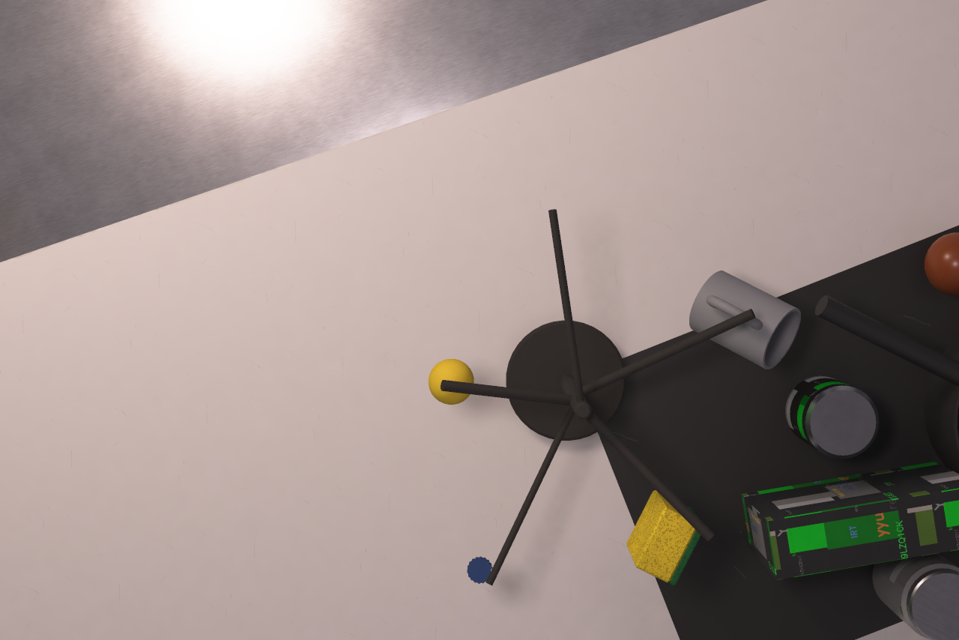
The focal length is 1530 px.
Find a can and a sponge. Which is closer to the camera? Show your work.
Can: pixel (832, 417), depth ~ 153.5 cm
Sponge: pixel (662, 540), depth ~ 138.5 cm
Comparison: 138.5 < 153.5
Closer to the camera: sponge
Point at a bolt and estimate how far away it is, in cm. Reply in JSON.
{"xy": [479, 569], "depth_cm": 143.7}
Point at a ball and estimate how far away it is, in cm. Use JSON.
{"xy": [449, 374], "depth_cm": 141.2}
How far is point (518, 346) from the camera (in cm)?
163.0
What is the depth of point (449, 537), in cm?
165.4
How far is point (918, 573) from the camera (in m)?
1.533
